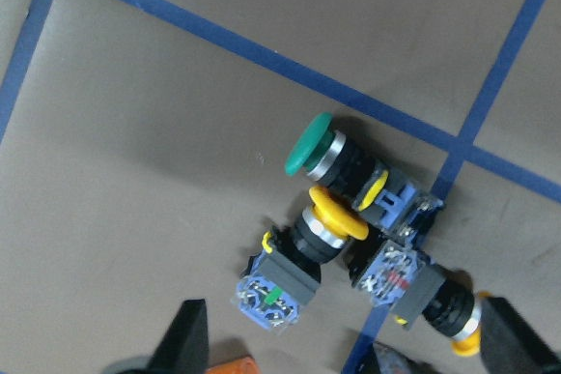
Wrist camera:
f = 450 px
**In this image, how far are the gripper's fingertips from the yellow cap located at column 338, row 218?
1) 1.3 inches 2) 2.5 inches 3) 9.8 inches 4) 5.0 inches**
2

